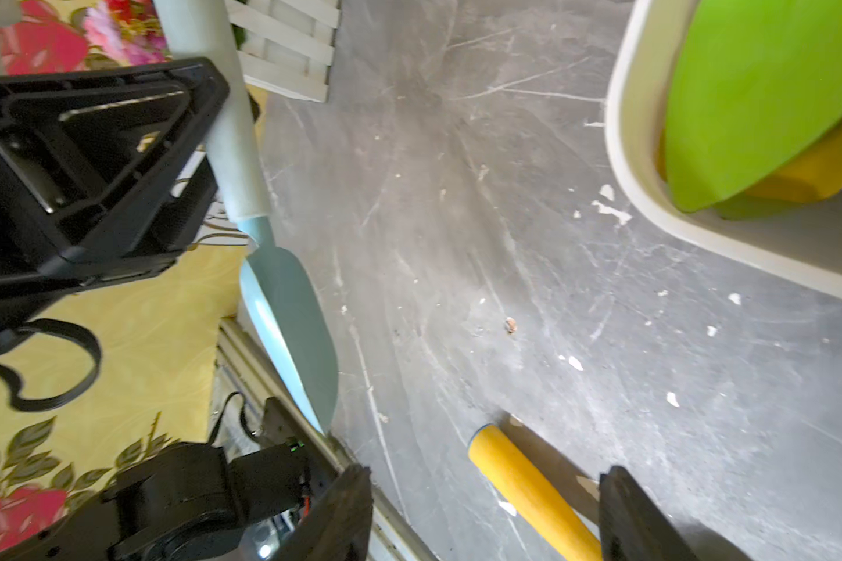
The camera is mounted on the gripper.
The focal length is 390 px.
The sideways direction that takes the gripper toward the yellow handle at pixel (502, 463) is right.
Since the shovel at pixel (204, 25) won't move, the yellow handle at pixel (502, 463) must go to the left in the image to meet it.
